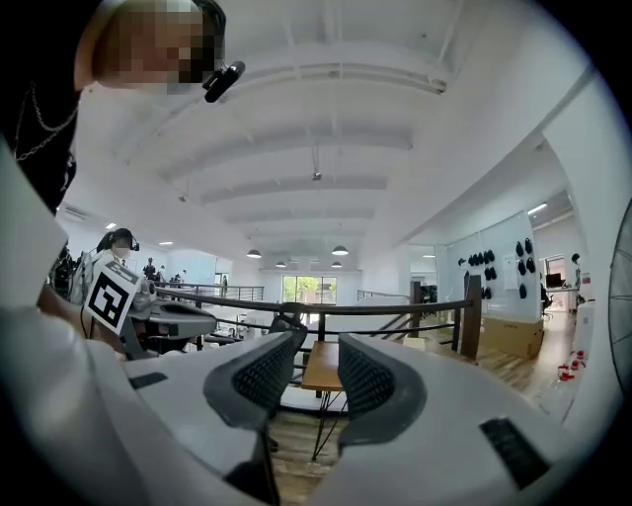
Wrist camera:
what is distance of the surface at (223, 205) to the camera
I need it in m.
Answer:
The surface at (223, 205) sits about 4.04 m away.
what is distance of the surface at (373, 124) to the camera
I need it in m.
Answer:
The surface at (373, 124) sits about 1.86 m away.
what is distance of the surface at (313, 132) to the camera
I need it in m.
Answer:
The surface at (313, 132) sits about 2.10 m away.
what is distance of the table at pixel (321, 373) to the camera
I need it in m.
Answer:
The table at pixel (321, 373) sits about 0.66 m away.
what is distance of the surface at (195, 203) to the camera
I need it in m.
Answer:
The surface at (195, 203) sits about 3.84 m away.
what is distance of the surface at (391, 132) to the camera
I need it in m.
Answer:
The surface at (391, 132) sits about 1.97 m away.
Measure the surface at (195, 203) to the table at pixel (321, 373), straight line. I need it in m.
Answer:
Estimated: 5.56 m.
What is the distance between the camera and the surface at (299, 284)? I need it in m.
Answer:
The camera is 5.65 m from the surface at (299, 284).
